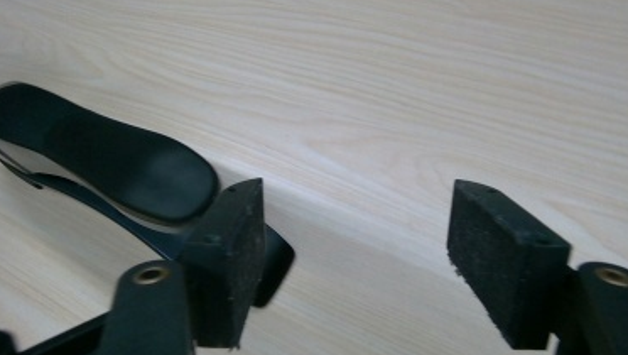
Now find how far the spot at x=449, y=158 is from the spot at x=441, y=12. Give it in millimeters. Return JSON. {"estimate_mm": 148}
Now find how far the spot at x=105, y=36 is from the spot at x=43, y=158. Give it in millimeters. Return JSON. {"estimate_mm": 204}
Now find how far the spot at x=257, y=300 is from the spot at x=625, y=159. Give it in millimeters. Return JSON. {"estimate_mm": 242}
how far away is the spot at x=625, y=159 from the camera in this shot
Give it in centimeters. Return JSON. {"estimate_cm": 22.4}
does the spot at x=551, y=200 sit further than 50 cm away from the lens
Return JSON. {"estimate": false}
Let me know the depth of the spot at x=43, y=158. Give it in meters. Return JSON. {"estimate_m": 0.197}
